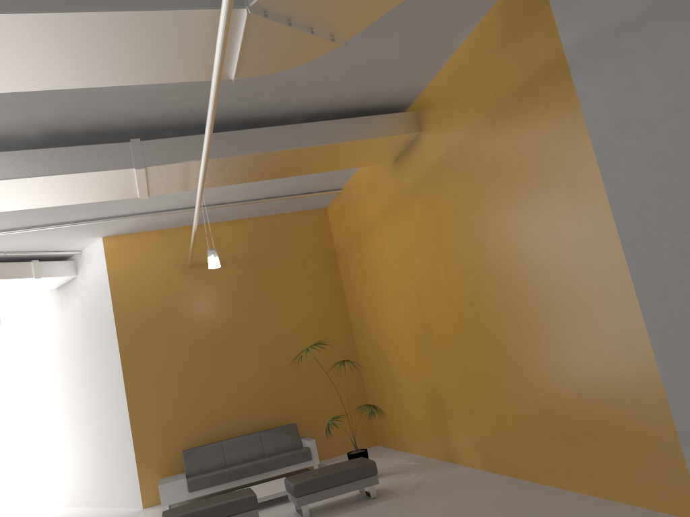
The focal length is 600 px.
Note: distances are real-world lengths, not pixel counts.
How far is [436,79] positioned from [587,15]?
7.42 feet

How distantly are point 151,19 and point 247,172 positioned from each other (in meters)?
3.24

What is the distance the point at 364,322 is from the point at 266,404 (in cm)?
222

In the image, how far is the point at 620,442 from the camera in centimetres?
483

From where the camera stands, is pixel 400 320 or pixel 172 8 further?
pixel 400 320

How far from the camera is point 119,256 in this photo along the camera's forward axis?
10.2 metres

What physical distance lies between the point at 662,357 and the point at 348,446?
7.14 m

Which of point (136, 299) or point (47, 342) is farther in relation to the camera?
point (47, 342)

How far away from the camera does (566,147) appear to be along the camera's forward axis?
16.1ft

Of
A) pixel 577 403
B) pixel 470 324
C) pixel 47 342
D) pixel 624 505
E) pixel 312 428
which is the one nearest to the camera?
pixel 624 505

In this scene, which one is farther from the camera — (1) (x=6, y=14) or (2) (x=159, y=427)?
(2) (x=159, y=427)

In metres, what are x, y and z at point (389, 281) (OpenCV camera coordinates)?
(0.67, 0.35, 8.98)

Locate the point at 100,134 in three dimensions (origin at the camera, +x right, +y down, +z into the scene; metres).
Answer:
(-2.62, -1.33, 6.42)

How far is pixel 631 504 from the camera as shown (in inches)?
190

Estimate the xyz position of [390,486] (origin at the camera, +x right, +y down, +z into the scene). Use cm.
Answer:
(56, 280, 734)

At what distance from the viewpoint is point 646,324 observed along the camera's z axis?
440cm

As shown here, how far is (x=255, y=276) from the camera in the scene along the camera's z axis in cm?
1078

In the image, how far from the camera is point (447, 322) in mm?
7393

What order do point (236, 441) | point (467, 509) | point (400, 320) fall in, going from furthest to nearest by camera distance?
point (236, 441) → point (400, 320) → point (467, 509)

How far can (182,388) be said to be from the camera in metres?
10.0

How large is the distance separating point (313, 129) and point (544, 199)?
9.32ft

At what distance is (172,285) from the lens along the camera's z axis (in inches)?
407

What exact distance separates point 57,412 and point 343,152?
27.1 feet
